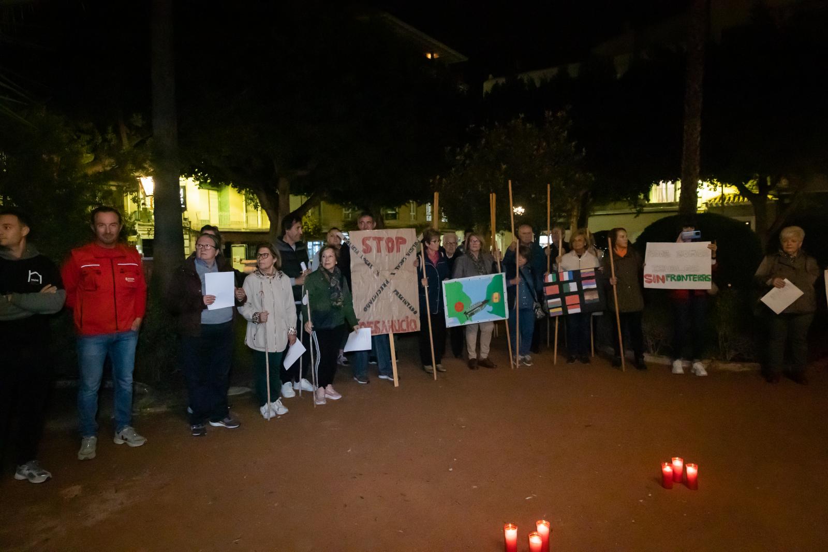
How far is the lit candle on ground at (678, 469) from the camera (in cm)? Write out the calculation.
Edges: (677, 457), (677, 482)
True size ≈ 20.2 cm
Size in the image = 482 − 457 = 25 px
Focal length ≈ 530 px
Depth = focal length × true size / size in the image = 530 × 20.2 / 25 = 428.2 cm
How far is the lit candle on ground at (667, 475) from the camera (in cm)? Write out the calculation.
Edges: (666, 462), (668, 489)
True size ≈ 20.7 cm
Size in the image = √((668 − 666)² + (489 − 462)²) = 27 px
Depth = focal length × true size / size in the image = 530 × 20.7 / 27 = 406.3 cm
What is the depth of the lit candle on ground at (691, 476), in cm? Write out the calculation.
Edges: (691, 463), (691, 489)
True size ≈ 20.2 cm
Size in the image = 489 − 463 = 26 px
Depth = focal length × true size / size in the image = 530 × 20.2 / 26 = 411.8 cm
